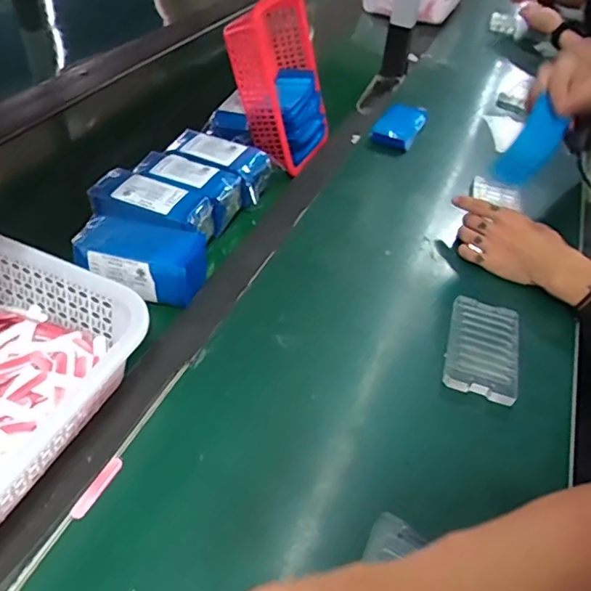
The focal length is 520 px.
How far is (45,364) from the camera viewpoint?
1.473 ft

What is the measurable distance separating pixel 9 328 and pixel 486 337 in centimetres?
46.5

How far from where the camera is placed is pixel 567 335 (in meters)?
0.575

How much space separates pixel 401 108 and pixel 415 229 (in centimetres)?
35.5

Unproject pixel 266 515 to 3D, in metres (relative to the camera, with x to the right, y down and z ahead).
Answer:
(-0.023, 0.170, 0.401)

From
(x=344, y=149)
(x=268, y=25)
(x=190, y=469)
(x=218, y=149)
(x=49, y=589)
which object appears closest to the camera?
(x=49, y=589)

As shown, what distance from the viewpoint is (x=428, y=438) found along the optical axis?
0.461 metres

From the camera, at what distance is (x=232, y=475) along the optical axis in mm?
420

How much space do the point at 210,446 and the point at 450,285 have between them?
1.101 ft

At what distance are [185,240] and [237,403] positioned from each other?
0.606 ft

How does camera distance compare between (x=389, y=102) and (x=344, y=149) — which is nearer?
(x=344, y=149)

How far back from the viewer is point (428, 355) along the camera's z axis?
1.740ft

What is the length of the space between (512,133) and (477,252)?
1.491 ft

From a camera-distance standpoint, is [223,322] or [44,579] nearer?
[44,579]

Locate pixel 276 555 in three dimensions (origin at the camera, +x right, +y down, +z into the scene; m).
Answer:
(-0.014, 0.190, 0.381)

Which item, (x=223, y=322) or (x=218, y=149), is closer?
(x=223, y=322)

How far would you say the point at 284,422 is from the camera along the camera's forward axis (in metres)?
0.461

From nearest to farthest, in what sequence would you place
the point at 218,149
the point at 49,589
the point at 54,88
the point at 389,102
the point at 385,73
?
the point at 49,589, the point at 218,149, the point at 389,102, the point at 385,73, the point at 54,88

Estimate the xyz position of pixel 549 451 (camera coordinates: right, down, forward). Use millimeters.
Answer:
(224, 138, 461)

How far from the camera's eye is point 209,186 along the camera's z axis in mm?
613

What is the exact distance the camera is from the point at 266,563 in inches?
14.78

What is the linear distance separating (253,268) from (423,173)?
1.159 feet

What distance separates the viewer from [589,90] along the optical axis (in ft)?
2.216
